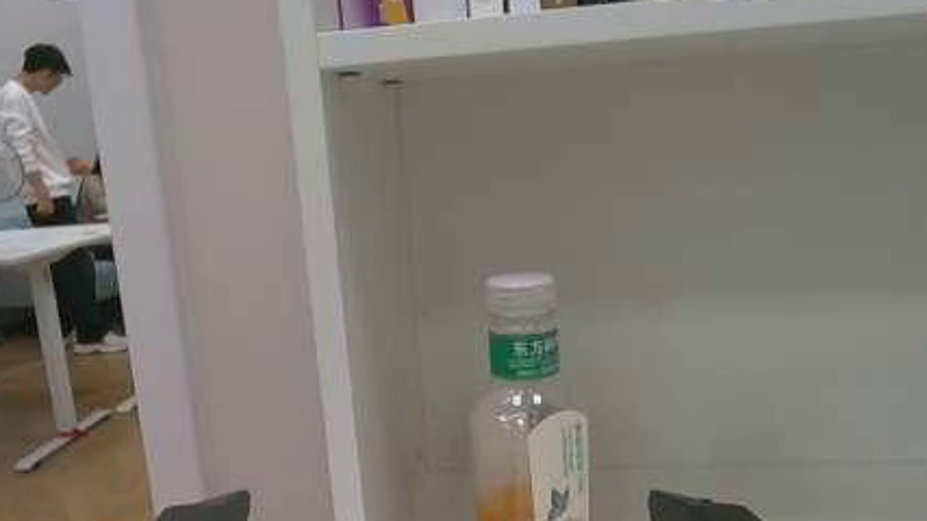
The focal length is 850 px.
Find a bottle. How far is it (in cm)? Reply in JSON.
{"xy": [526, 439], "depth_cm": 48.3}
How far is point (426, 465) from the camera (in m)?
0.74
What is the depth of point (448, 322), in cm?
71.2
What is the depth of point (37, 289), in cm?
297.8
